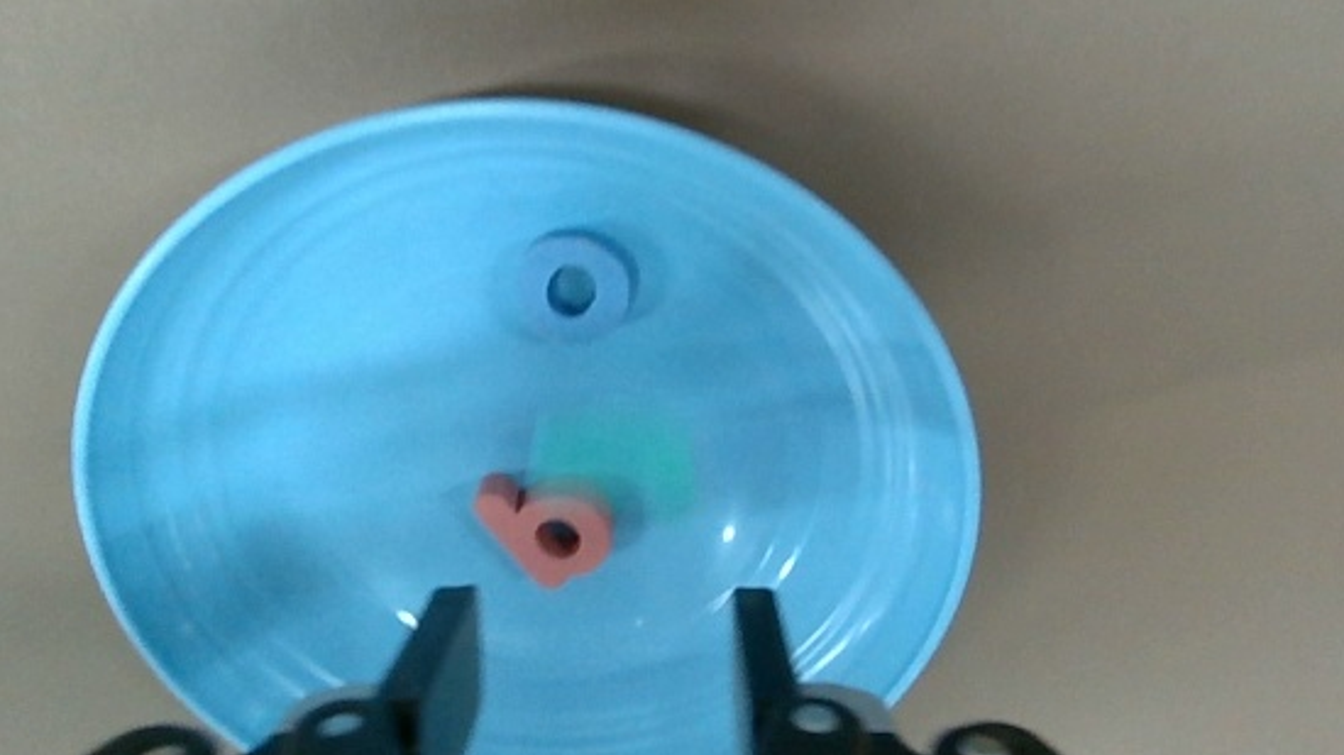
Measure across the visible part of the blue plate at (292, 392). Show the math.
Physical span ≈ 19.2 cm
Opposite edges: (119, 294), (939, 639)
Apparent span = sqrt((939 - 119)^2 + (639 - 294)^2) = 890 px
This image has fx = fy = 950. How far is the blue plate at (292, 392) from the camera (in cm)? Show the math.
Distance = focal length * physical span / apparent span = 950 * 19.2 / 890 = 20.5 cm
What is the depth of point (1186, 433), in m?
0.230
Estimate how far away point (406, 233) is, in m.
0.199
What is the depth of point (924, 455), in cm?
20.8
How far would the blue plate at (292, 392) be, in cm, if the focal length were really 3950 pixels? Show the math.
Distance = focal length * physical span / apparent span = 3950 * 19.2 / 890 = 85.2 cm
